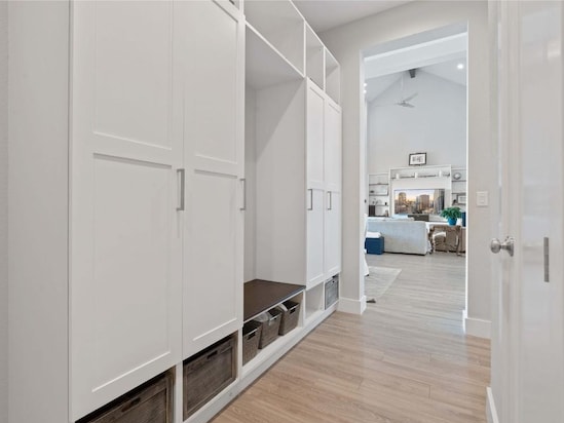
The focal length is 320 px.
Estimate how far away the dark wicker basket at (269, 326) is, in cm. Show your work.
Opposite edges: (277, 308), (260, 348)
Physical size ≈ 31.1 cm
Size in pixels = √((277 − 260)² + (348 − 308)²) = 43 px
Depth = focal length × physical size ÷ size in pixels = 320 × 31.1 ÷ 43 = 231.4 cm
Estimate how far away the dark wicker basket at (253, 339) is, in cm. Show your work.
Opposite edges: (251, 319), (251, 359)
Physical size ≈ 25.3 cm
Size in pixels = 359 − 319 = 40 px
Depth = focal length × physical size ÷ size in pixels = 320 × 25.3 ÷ 40 = 202.4 cm
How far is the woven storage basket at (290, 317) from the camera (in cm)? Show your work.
Opposite edges: (289, 299), (289, 331)
Physical size ≈ 24.9 cm
Size in pixels = 331 − 299 = 32 px
Depth = focal length × physical size ÷ size in pixels = 320 × 24.9 ÷ 32 = 249.0 cm
